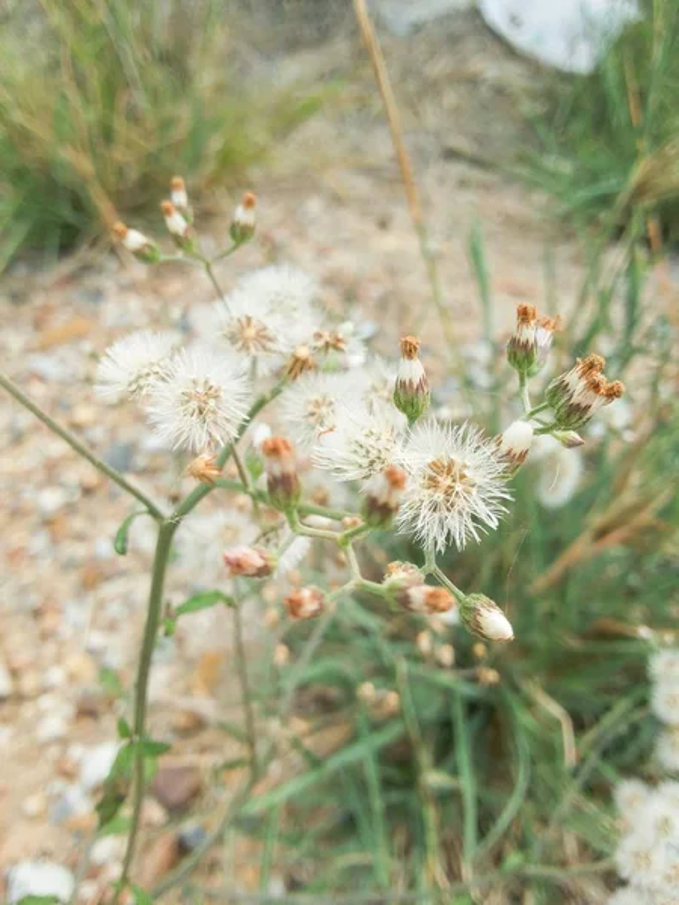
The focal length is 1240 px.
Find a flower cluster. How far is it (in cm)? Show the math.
Location: (334, 426)
Edge pixels: (144, 331), (506, 512)
Apparent span = sqrt((506 - 144)^2 + (512 - 331)^2) = 405 px
Actual span: about 4.8 cm
Distance from the camera = focal length * actual span / apparent span = 1240 * 4.8 / 405 = 14.7 cm
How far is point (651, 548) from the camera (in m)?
0.237
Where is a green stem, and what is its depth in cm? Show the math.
Location: (144, 690)
Edge pixels: (116, 904), (165, 524)
Apparent span = sqrt((165 - 116)^2 + (904 - 524)^2) = 383 px
Actual span: about 4.7 cm
Distance from the camera = focal length * actual span / apparent span = 1240 * 4.7 / 383 = 15.2 cm
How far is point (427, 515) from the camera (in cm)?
14.0
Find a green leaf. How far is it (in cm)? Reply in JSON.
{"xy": [196, 607], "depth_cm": 16.3}
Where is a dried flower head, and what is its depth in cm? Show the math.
Location: (450, 484)
Edge pixels: (441, 551), (453, 427)
Apparent span = sqrt((453 - 441)^2 + (551 - 427)^2) = 125 px
Actual span: about 1.4 cm
Distance from the camera = focal length * actual span / apparent span = 1240 * 1.4 / 125 = 13.9 cm
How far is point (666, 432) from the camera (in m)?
0.225
